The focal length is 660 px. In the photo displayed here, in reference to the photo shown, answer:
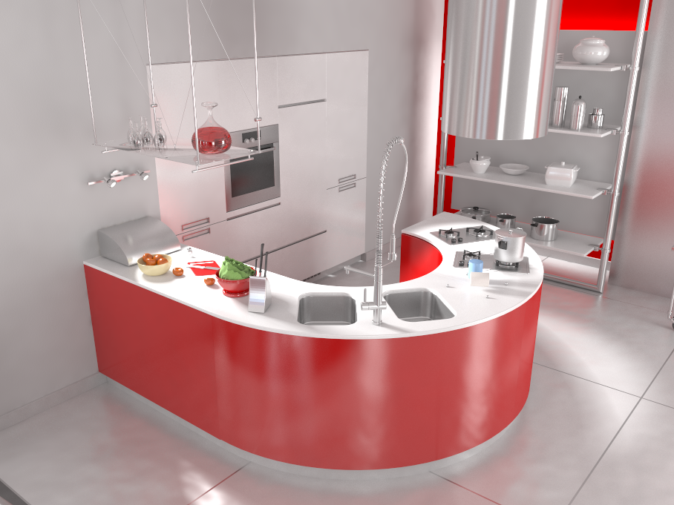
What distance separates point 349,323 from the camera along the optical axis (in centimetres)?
370

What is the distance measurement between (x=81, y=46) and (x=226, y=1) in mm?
1170

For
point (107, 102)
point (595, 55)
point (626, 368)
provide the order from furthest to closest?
point (595, 55) → point (626, 368) → point (107, 102)

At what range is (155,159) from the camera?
14.4ft

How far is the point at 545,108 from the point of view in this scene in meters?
3.85

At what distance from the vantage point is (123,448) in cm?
375

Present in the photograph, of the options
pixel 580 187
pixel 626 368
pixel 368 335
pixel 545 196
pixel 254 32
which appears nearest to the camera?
pixel 368 335

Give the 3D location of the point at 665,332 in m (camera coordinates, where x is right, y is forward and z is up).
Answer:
(2.56, 5.16, -0.63)

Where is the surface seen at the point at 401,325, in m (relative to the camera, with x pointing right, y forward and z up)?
(0.32, 3.27, -0.36)

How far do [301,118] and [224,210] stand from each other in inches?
42.3

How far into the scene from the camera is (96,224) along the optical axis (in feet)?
13.5

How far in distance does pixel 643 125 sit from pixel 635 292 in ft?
4.81

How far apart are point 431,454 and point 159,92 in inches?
111

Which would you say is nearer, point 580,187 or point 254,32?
point 254,32

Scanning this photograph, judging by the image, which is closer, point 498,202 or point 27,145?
point 27,145

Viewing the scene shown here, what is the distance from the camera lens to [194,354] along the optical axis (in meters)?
3.61

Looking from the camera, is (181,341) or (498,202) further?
(498,202)

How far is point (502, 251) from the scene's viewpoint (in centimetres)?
399

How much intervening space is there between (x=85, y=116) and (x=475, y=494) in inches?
121

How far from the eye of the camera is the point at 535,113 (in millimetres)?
3804

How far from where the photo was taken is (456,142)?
22.1 ft

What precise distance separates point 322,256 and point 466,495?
3.04m

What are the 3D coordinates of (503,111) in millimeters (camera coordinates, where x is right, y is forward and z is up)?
(945, 3754, 800)
